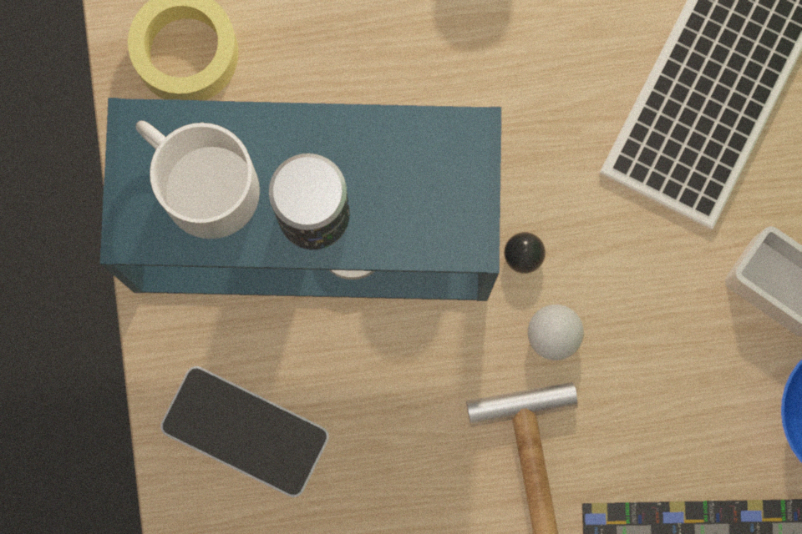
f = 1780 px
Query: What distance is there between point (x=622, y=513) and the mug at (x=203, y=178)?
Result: Roughly 0.55 meters.
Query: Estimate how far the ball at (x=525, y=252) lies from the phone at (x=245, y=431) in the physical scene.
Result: Roughly 0.34 meters.
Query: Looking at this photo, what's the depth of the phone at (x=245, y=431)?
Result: Roughly 1.81 meters.
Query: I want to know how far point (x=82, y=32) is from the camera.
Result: Roughly 2.69 meters.
